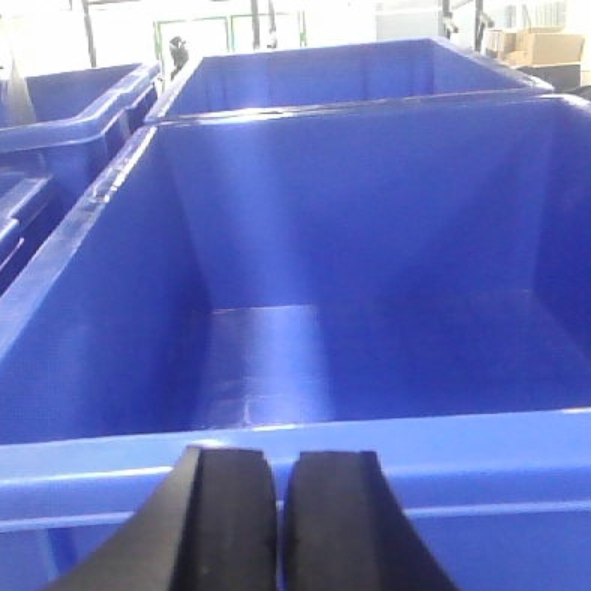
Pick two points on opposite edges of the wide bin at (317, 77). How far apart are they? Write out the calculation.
Actual span ≈ 34.8 cm
Edges: (167, 89), (503, 64)
Span in the image = √((503 - 167)² + (89 - 64)²) = 337 px
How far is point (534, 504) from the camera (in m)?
0.184
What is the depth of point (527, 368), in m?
0.540
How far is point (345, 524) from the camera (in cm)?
9.1
